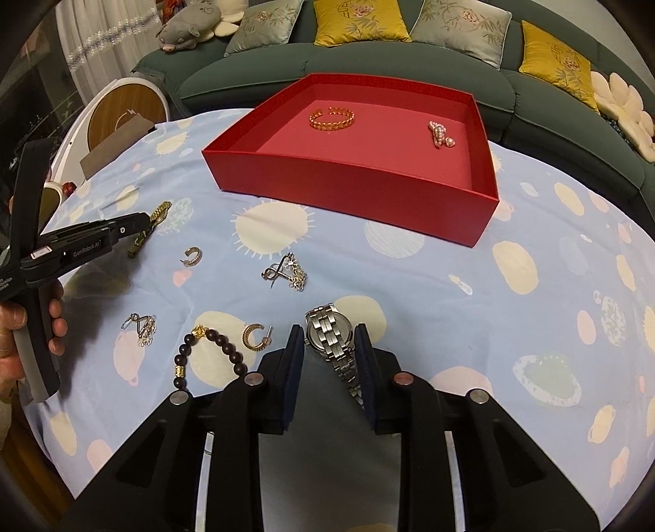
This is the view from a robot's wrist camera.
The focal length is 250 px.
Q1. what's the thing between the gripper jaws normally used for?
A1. It's a wristwatch, worn on the wrist to tell the time.

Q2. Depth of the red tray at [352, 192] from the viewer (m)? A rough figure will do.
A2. 0.17 meters

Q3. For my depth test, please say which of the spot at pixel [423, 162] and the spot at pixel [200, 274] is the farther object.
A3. The spot at pixel [423, 162]

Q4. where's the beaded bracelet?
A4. It's lying on the blue patterned cloth, to the left of the gripper jaws.

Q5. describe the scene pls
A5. A table covered with a light blue patterned cloth has jewelry scattered on it and a red box with a couple more pieces inside. Black gripper jaws are in the foreground around a metal watch, and a hand holds another black device at the left. Behind the table is a green sofa with yellow and pale cushions.

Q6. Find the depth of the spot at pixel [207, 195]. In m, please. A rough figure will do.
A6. 0.23 meters

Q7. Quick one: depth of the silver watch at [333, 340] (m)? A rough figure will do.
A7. 0.12 meters

